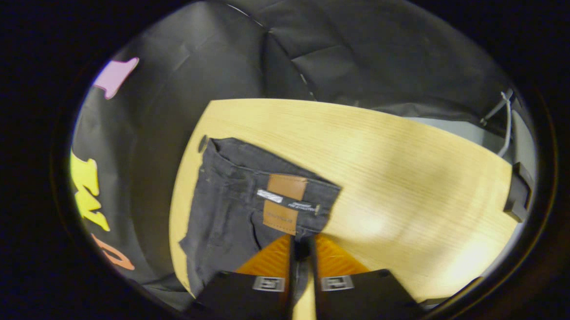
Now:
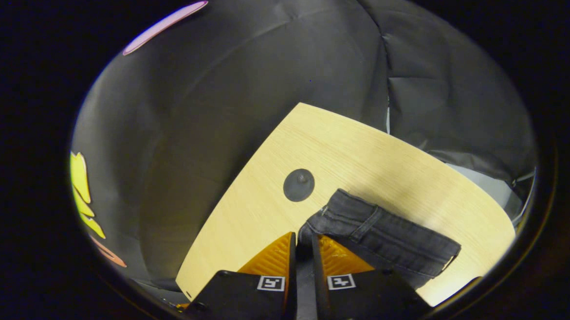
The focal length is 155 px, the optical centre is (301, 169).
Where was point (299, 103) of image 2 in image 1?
[211, 101]
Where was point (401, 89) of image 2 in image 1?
[305, 65]
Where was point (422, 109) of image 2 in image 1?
[333, 75]
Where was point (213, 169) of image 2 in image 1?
[171, 153]
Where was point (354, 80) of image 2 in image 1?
[247, 73]
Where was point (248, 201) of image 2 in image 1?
[188, 165]
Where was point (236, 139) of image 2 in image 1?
[180, 132]
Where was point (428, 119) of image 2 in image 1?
[344, 82]
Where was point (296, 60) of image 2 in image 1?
[202, 76]
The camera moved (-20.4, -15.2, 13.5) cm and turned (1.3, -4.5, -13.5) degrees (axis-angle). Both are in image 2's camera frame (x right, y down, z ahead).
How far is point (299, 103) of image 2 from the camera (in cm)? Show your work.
Match in image 1: (211, 101)
Lens distortion: too large to triangulate
Estimated depth ≈ 32.8 cm
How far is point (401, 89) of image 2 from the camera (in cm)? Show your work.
Match in image 1: (305, 65)
Lens distortion: too large to triangulate
Estimated depth ≈ 43.4 cm
